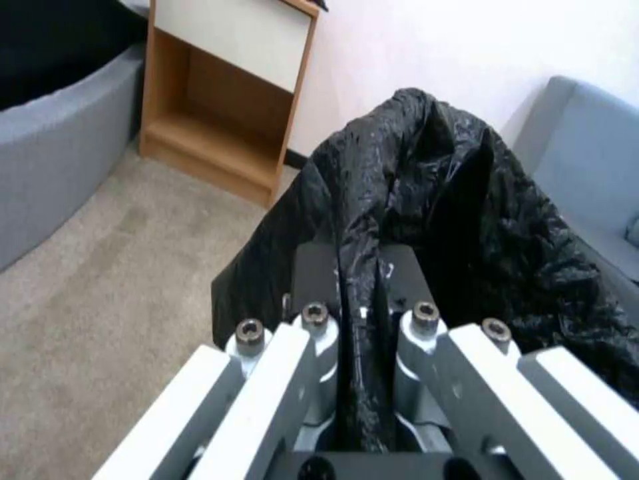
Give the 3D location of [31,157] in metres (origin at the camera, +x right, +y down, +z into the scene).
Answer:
(-0.472, -0.101, 0.525)

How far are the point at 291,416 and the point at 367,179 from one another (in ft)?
0.236

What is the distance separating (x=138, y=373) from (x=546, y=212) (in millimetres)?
554

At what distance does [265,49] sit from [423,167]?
74.0 centimetres

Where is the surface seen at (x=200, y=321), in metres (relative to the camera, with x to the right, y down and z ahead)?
(-0.227, 0.117, 0.616)

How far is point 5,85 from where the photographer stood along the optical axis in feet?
1.626

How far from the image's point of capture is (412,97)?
0.528ft

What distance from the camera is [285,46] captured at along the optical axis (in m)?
0.803

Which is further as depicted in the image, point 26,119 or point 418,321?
point 26,119

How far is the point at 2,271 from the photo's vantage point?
1.744 ft

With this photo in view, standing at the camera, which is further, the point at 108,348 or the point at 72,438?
the point at 108,348

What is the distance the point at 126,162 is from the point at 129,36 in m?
0.242

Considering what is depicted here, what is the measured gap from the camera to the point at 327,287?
9.8cm

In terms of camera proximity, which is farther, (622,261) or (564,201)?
(564,201)

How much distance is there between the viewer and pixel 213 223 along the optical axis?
0.832 metres

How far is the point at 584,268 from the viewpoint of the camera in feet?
0.663

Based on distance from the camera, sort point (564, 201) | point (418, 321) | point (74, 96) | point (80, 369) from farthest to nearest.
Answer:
point (564, 201)
point (74, 96)
point (80, 369)
point (418, 321)

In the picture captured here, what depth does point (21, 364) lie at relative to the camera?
18.00 inches

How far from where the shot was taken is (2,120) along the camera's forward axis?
1.609ft

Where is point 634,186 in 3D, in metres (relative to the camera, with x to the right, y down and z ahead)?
(1.048, -0.133, 1.072)

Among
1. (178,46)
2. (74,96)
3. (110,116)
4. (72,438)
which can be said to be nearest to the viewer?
(72,438)

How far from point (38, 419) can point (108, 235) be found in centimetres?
32.1

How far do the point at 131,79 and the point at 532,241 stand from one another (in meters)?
0.923
